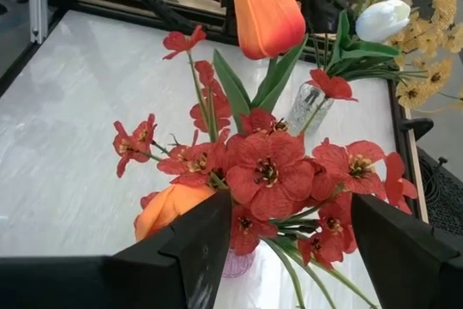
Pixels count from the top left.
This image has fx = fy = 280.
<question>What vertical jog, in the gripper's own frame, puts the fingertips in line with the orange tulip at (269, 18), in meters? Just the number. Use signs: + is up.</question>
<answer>0.071</answer>
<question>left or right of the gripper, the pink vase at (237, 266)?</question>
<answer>left</answer>
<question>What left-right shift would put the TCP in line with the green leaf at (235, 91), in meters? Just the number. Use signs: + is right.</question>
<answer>-0.030</answer>
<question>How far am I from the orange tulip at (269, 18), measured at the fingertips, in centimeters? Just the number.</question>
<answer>9.0</answer>
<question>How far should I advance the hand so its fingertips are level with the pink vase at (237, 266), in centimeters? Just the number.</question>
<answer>20.2</answer>
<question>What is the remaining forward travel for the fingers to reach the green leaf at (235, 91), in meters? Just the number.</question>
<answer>0.078</answer>
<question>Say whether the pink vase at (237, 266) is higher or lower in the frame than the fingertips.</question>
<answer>lower</answer>
